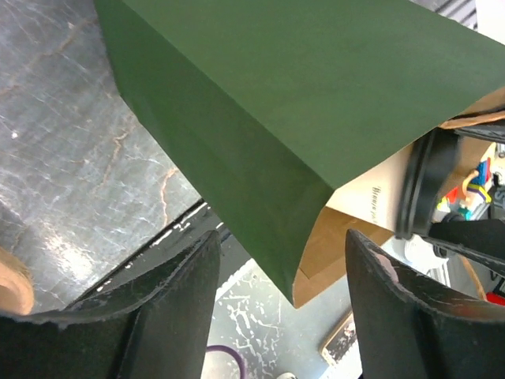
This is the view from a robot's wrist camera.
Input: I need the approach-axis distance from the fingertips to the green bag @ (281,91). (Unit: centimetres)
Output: Looking down the gripper's axis, the fingertips are behind the green bag @ (281,91) by 5.4 centimetres.
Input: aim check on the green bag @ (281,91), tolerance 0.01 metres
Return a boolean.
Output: False
